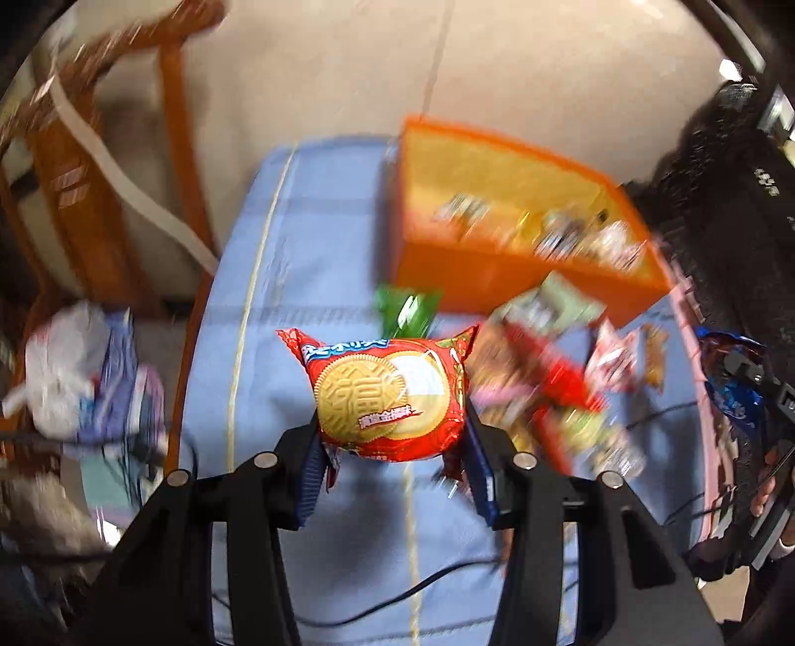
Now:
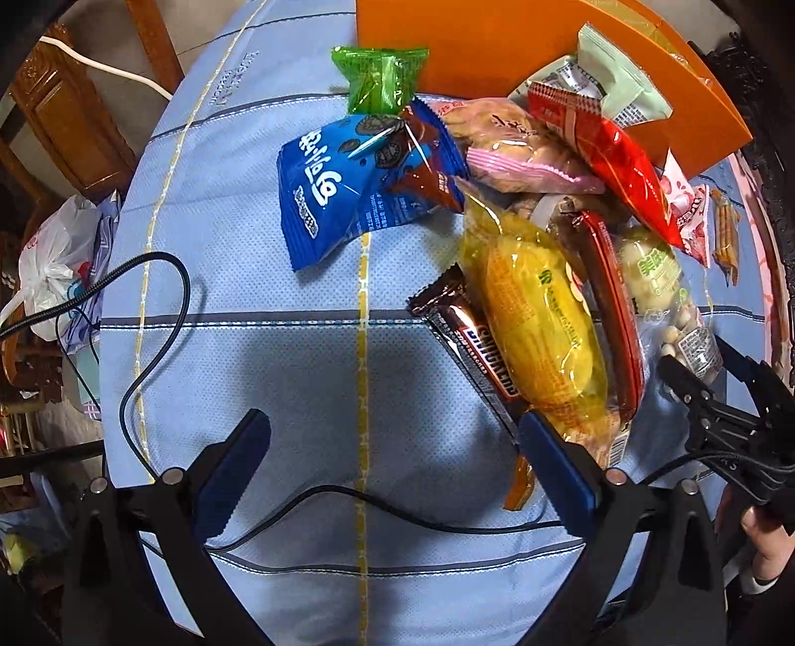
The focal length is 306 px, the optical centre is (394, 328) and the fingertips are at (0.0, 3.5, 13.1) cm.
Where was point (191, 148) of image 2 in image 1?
[254, 342]
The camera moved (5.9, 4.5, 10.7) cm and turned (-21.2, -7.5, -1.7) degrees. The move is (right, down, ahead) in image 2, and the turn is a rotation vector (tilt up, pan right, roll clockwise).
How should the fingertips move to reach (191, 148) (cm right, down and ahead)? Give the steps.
In image 1: (254, 342)
Lens distortion: too large to triangulate
Depth by eye: about 16.5 cm
Right of the camera: about -15.6 cm
Down from the camera: about -13.8 cm
Offset = (right, down, depth) - fingertips = (-15.6, -13.8, 16.5) - (0.0, 3.5, 13.1) = (-15.6, -17.3, 3.4) cm
Between the fingers? no
